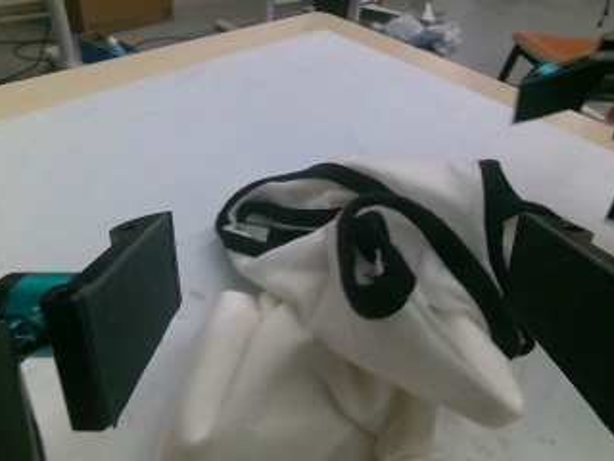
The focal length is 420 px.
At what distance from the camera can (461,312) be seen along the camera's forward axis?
0.137 meters

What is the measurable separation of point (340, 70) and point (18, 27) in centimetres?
212.0

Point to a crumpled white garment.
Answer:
(378, 317)

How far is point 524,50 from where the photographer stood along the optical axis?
1.494 m

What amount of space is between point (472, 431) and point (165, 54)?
0.452 meters

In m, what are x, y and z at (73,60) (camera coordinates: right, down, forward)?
(-0.900, -0.656, 1.592)

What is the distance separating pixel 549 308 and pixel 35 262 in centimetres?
22.9

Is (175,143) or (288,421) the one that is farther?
(175,143)

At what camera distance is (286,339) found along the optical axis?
159mm

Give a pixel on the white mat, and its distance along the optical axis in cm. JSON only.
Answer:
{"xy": [137, 135], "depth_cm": 30.6}

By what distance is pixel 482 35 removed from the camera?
2878mm

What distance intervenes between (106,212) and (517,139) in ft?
1.170

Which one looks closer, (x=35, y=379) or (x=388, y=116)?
(x=35, y=379)

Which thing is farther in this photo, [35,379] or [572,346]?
[35,379]

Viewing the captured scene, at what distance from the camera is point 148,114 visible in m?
0.328

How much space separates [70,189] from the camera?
0.255 metres

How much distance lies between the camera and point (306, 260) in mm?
170

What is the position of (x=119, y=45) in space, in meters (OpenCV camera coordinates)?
(-0.709, -0.702, 1.565)

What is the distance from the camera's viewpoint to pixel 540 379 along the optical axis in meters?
0.206
